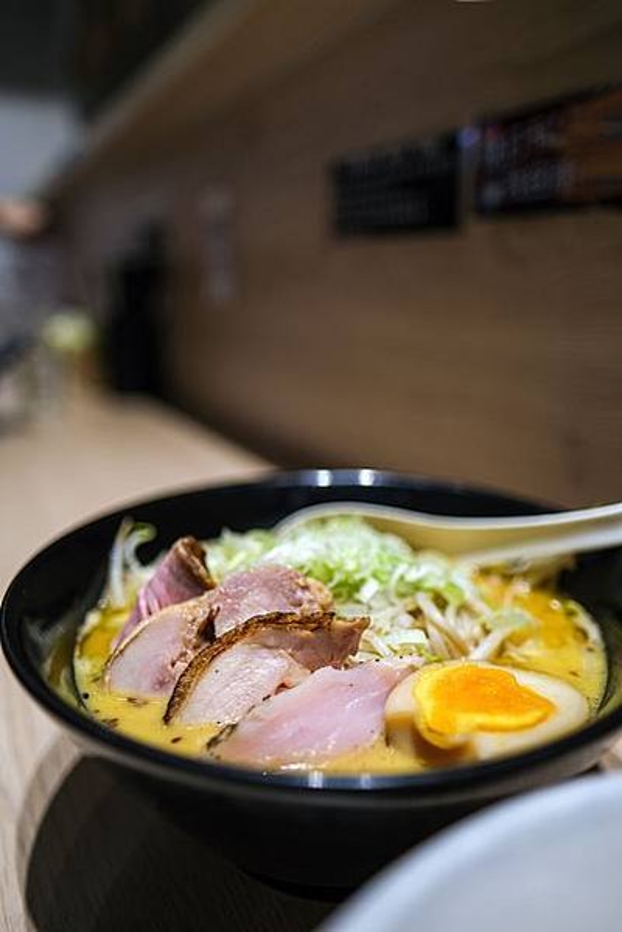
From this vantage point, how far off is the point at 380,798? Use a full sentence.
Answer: The camera sees the point at 380,798 at a depth of 29.5cm.
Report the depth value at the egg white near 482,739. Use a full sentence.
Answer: The egg white near 482,739 appears at a camera distance of 32.6cm.
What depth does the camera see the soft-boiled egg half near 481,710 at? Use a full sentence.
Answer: From the viewpoint of this photo, the soft-boiled egg half near 481,710 is 33.8cm away.
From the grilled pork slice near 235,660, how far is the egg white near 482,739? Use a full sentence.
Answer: The 3D distance between the grilled pork slice near 235,660 and the egg white near 482,739 comes to 7.6cm.
